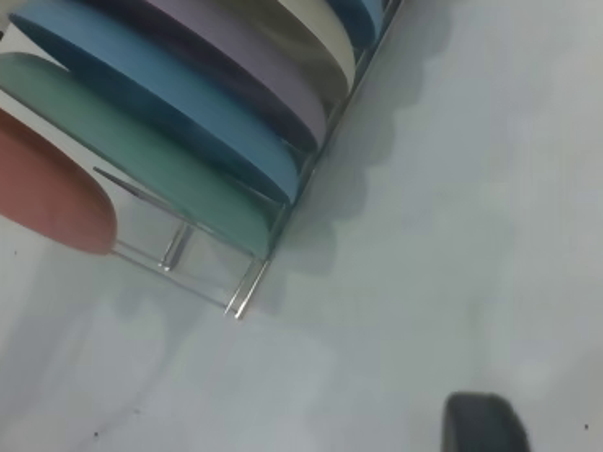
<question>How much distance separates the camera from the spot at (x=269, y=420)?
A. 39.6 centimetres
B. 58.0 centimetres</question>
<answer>B</answer>
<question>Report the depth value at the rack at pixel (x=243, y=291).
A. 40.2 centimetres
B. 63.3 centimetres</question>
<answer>B</answer>
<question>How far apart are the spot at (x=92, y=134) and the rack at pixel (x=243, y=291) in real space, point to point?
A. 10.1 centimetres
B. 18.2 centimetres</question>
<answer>B</answer>
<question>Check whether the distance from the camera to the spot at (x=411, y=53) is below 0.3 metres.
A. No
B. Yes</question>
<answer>A</answer>
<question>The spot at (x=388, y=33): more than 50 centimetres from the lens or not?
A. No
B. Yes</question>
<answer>B</answer>
